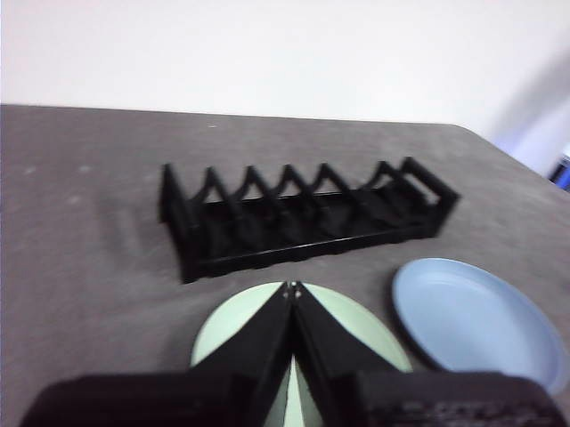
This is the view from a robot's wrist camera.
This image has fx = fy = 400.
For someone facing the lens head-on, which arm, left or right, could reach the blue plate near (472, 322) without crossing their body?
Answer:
left
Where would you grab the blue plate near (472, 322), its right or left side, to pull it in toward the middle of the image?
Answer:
left
